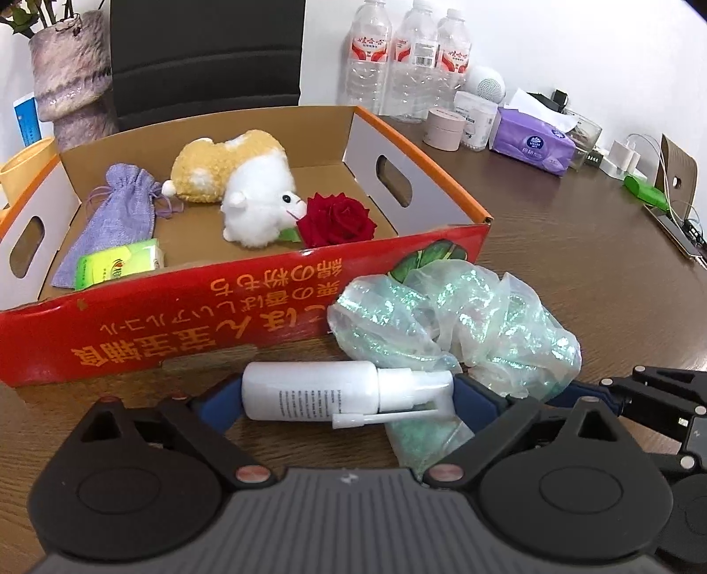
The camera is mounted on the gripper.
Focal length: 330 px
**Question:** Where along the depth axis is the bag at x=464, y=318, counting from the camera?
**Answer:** 146 millimetres

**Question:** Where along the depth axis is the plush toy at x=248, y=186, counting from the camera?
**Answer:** 217 millimetres

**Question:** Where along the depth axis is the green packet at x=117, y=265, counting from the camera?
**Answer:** 177 millimetres

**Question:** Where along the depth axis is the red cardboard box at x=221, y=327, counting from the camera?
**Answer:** 155 millimetres

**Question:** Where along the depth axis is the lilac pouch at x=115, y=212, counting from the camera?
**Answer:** 212 millimetres

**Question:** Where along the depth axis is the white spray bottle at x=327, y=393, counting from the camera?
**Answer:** 130 millimetres

